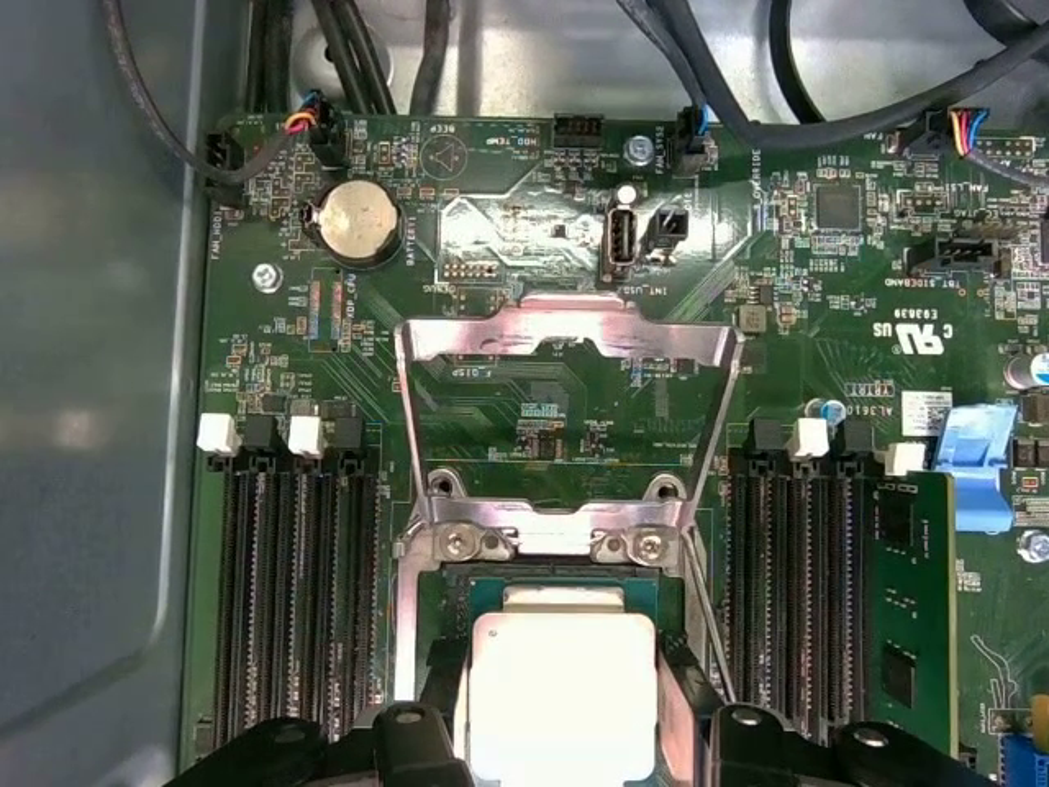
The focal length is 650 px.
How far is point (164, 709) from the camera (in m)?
0.153
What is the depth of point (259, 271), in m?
0.165
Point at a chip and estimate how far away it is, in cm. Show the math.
Position in the image: (840, 204)
Opposite edges: (817, 208), (861, 208)
Apparent size = 861 - 817 = 44 px
Real size ≈ 1.1 cm
Depth = focal length × real size / apparent size = 650 × 1.1 / 44 = 16.3 cm
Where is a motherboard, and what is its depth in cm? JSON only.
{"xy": [876, 269], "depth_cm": 16.6}
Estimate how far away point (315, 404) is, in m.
0.163
